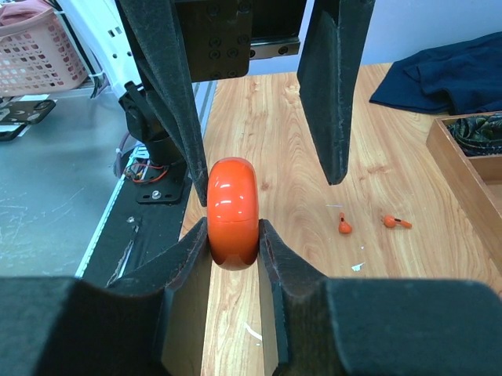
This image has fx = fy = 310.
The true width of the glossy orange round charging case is 19 millimeters.
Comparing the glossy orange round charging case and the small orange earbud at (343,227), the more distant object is the small orange earbud.
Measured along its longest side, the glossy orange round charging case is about 46 millimeters.
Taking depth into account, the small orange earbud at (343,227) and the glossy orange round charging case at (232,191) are 294 millimeters apart.
